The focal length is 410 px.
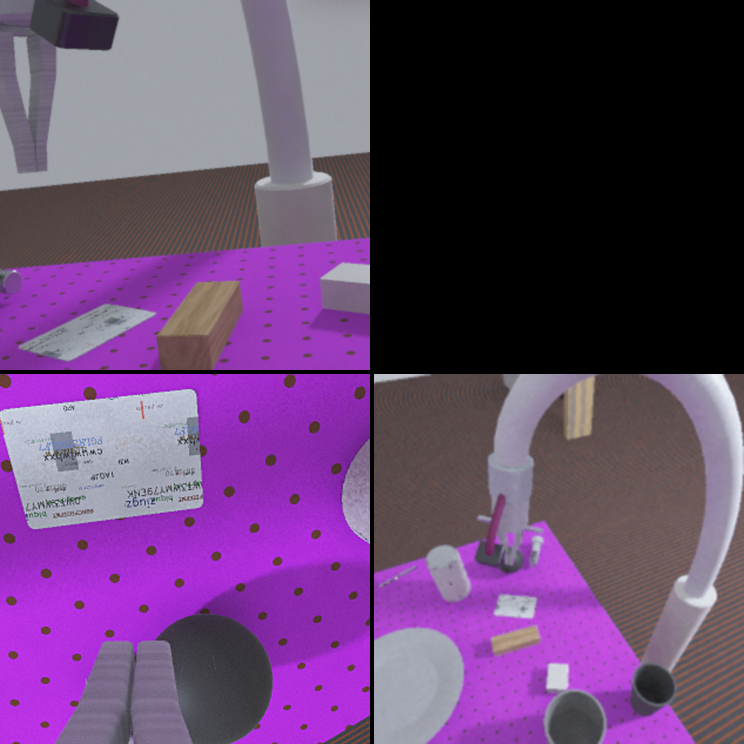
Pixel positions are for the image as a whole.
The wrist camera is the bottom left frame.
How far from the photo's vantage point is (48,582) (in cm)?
21.0

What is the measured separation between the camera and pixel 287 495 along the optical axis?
8.33 inches

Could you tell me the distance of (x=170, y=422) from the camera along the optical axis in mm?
188

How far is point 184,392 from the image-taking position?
0.604 feet

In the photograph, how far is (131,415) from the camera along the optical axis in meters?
0.184

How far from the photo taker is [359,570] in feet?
0.777

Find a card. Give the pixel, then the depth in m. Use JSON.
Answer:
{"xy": [106, 458], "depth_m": 0.190}

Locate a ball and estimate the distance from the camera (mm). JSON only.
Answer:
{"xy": [219, 677], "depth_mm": 177}

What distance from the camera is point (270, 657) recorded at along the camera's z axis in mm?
253

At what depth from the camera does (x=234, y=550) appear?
0.720 ft
